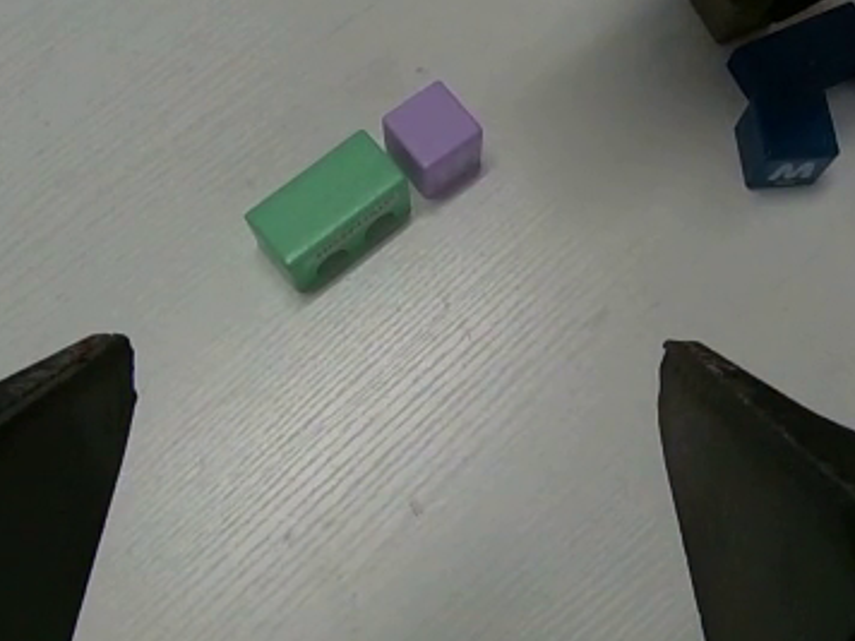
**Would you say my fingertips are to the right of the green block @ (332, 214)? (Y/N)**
Y

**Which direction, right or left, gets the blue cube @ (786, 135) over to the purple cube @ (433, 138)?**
left

